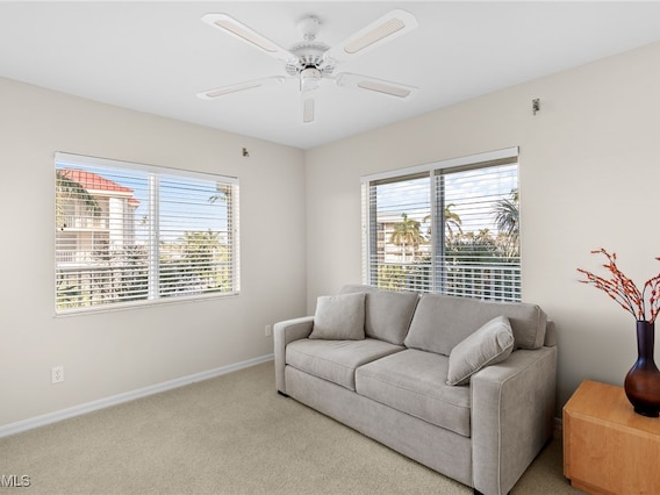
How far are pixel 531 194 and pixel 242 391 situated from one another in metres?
2.95

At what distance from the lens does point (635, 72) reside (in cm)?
236

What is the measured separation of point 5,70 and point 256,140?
2173mm

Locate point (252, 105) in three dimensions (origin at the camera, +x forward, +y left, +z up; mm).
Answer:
(3157, 671, 1230)

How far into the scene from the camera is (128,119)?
3.20 metres

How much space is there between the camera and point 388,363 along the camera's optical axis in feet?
8.45

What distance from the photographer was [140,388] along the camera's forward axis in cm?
325

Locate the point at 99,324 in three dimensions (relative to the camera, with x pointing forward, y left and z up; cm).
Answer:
(303, 194, -65)

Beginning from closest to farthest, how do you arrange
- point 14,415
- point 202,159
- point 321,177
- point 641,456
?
1. point 641,456
2. point 14,415
3. point 202,159
4. point 321,177

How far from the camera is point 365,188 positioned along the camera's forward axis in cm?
401

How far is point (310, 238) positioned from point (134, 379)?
2401 mm

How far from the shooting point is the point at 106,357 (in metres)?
3.06

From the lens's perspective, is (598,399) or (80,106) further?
(80,106)

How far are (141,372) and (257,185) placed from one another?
7.26 feet

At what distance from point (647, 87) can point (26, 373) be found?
466 centimetres

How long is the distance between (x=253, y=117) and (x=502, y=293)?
8.86 ft

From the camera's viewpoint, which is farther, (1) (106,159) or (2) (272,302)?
(2) (272,302)

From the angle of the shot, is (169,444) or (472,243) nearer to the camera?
(169,444)

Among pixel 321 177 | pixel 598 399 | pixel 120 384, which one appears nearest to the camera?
pixel 598 399

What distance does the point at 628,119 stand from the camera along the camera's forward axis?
2.39 metres

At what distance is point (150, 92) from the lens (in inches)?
113

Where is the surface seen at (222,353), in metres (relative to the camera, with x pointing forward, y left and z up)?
(3.83, 1.13, -1.12)

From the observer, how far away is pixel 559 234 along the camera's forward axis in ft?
8.77
